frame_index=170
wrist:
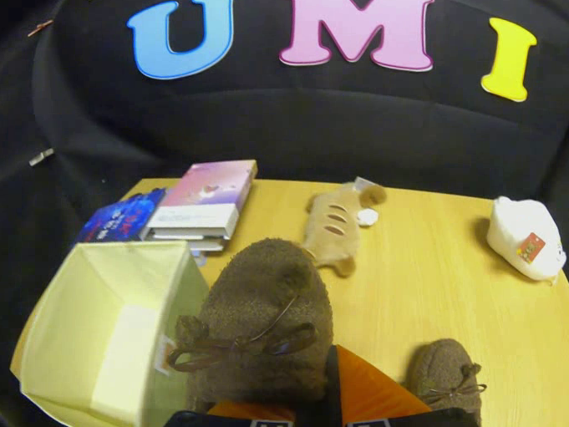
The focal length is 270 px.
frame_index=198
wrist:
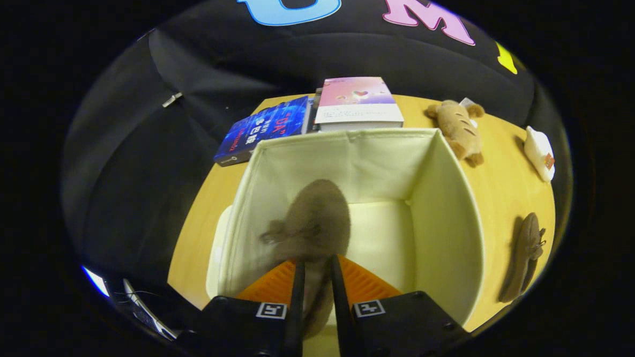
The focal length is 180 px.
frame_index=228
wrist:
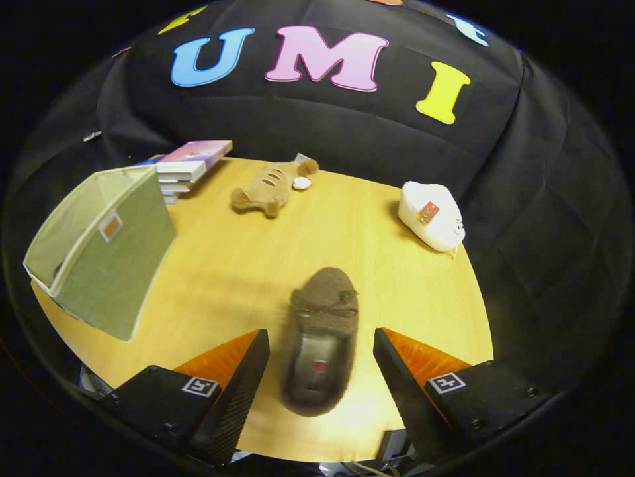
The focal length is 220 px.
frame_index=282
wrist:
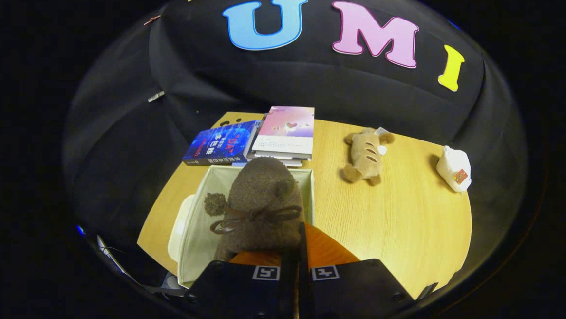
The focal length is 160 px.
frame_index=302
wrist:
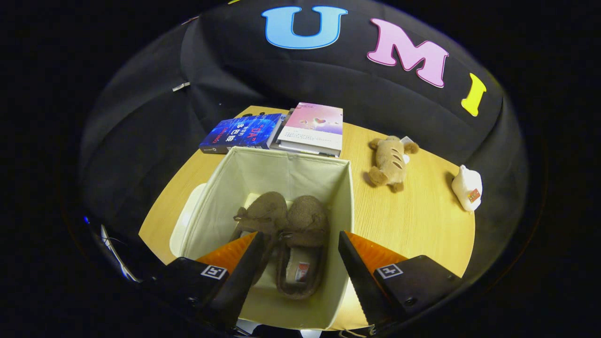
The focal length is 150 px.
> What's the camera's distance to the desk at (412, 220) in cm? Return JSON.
{"value_cm": 33.2}
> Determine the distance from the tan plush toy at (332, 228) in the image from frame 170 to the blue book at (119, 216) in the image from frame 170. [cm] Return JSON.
{"value_cm": 48.3}
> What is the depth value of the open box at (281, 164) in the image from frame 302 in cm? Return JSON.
{"value_cm": 24.9}
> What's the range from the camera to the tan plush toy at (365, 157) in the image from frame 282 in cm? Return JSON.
{"value_cm": 40.9}
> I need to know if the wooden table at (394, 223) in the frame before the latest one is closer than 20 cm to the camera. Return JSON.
{"value": false}
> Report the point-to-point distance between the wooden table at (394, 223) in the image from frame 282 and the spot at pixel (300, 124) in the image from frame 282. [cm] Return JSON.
{"value_cm": 43.3}
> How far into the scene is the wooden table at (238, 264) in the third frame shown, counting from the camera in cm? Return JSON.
{"value_cm": 36.4}
